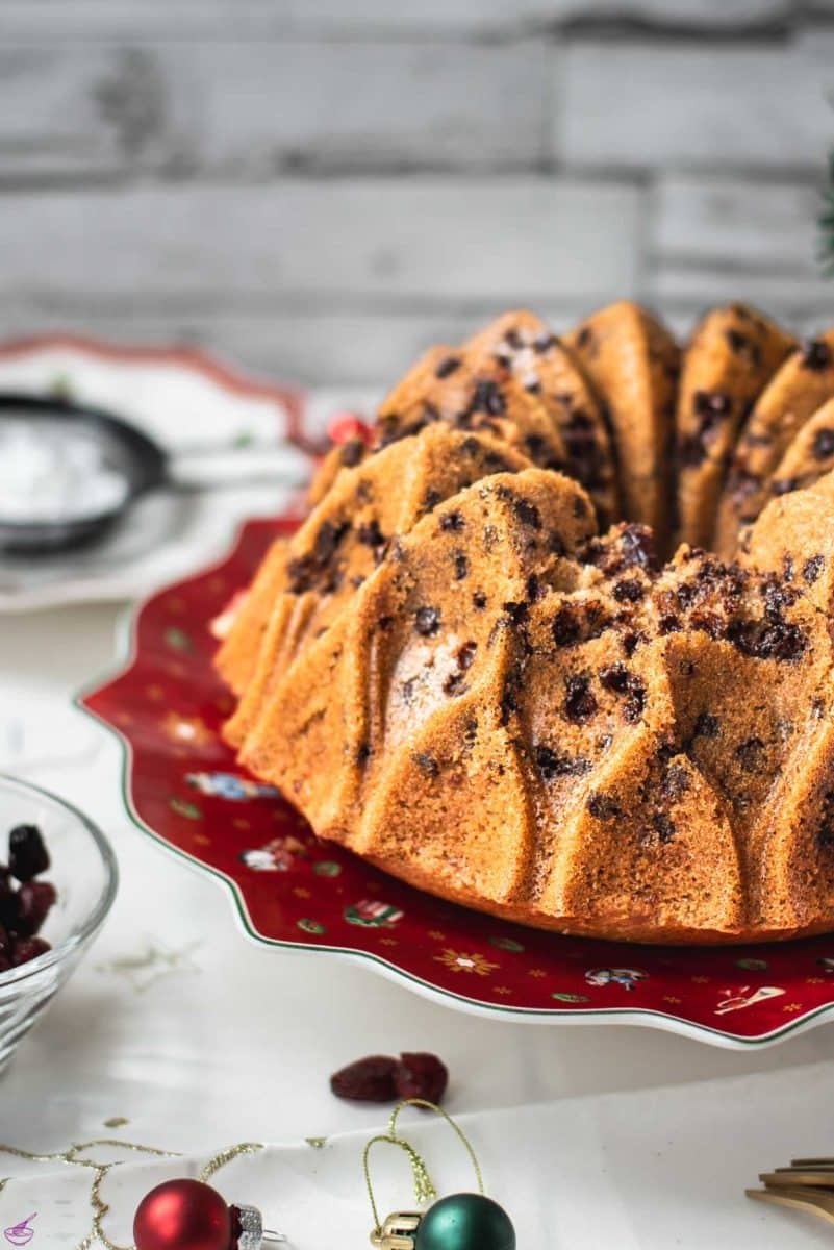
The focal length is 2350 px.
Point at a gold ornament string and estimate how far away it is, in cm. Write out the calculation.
Position in the image: (414, 1158)
Opposite edges: (369, 1196), (455, 1123)
Size in pixels = sqrt((455 - 369)**2 + (1196 - 1123)**2) = 113 px
Real size ~ 2.4 cm
Depth = focal length * real size / size in pixels = 2350 * 2.4 / 113 = 49.9 cm
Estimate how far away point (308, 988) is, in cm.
56.1
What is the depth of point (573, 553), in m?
0.557
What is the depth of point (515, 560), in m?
0.541
